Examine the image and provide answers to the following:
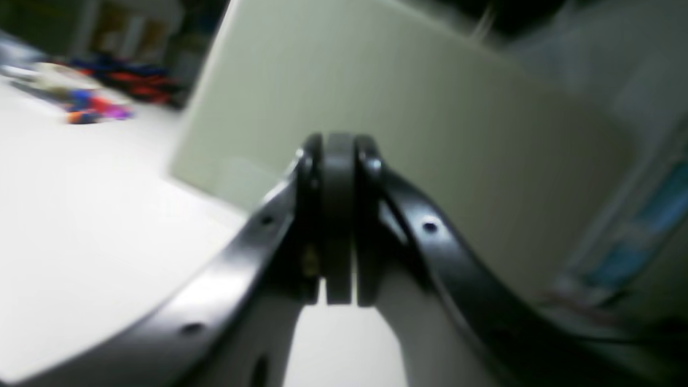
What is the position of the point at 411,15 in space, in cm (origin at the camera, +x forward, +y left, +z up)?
(56.5, -9.6, 25.4)

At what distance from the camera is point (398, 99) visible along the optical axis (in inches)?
23.85

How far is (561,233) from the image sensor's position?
26.12 inches

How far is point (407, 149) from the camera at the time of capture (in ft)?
2.038

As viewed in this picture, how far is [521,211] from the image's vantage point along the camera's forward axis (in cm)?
65.7

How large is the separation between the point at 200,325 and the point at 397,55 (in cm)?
57.5

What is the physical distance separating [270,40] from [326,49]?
0.082 meters

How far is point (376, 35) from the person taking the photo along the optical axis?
571 millimetres

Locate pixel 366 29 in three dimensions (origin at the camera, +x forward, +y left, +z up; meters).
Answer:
(0.568, -0.033, 0.235)

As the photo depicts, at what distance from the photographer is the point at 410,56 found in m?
0.580

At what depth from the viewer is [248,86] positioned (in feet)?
1.945

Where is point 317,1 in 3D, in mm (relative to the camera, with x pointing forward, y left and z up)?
(557, 37, 271)

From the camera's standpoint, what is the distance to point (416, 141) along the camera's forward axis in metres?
0.624

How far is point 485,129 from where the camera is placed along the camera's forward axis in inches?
24.17
